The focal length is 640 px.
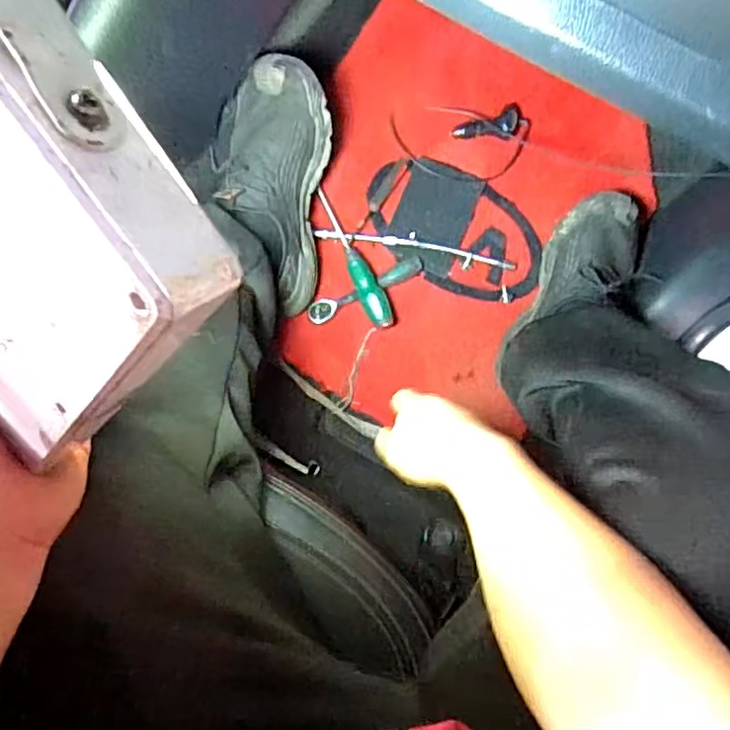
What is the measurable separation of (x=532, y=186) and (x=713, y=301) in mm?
272

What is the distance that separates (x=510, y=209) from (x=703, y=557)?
0.570 metres

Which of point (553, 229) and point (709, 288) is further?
point (553, 229)

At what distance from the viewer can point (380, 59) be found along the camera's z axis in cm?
85.9

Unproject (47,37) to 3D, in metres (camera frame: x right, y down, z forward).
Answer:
(-0.074, -0.076, 0.149)

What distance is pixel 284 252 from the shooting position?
0.711 meters

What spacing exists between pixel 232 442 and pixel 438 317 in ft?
1.427

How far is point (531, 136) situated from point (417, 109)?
6.26 inches

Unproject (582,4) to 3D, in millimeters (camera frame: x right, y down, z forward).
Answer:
(102, -170, 308)

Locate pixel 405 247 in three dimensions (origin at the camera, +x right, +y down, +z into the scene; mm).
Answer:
(52, -151, 829)

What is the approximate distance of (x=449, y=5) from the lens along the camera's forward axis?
1.077ft

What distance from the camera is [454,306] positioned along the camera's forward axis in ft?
2.767

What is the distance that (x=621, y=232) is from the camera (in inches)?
32.39

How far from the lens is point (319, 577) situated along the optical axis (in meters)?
0.499

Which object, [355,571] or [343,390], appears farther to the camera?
[343,390]

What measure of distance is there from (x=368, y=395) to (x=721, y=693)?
561 mm

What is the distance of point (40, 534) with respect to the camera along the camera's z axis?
0.309 meters

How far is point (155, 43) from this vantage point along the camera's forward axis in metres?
0.464

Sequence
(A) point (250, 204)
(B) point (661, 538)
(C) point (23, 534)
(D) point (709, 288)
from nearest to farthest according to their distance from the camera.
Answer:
(C) point (23, 534)
(B) point (661, 538)
(A) point (250, 204)
(D) point (709, 288)

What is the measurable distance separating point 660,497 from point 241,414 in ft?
0.978

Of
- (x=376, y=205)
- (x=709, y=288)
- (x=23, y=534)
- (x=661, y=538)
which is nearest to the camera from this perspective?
(x=23, y=534)

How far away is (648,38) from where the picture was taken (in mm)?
309

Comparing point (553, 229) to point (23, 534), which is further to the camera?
point (553, 229)
